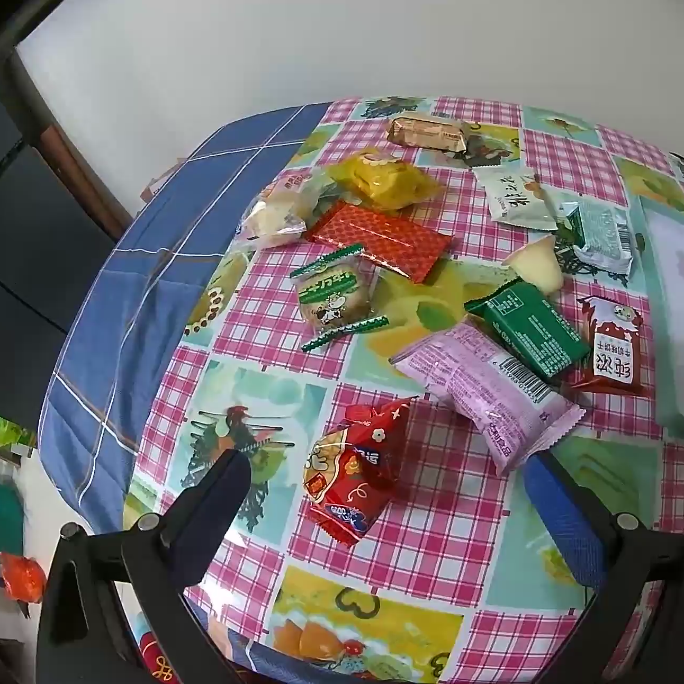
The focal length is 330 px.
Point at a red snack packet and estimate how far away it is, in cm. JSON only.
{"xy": [353, 475], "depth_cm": 14.3}
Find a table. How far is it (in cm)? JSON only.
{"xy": [441, 525], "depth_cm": 17.1}
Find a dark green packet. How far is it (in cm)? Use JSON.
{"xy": [533, 327], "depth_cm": 19.0}
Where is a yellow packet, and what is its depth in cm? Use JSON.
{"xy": [383, 179], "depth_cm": 24.7}
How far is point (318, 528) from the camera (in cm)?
18.2
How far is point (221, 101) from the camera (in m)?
0.46
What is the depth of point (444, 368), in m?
0.18
